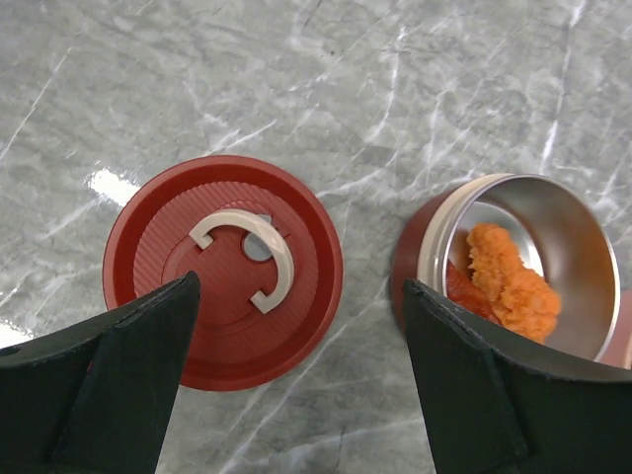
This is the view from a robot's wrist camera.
Distance between end-effector fingertips and the loose red lid near <222, 272>?
[a] 27 millimetres [b] 40 millimetres [c] 58 millimetres
[c]
Distance between end-effector fingertips and the food near <509, 276>?
[a] 258 millimetres [b] 128 millimetres
[b]
Distance between end-effector fingertips and the open steel container near <432, 259>?
[a] 18 millimetres [b] 36 millimetres [c] 9 millimetres [d] 71 millimetres
[d]
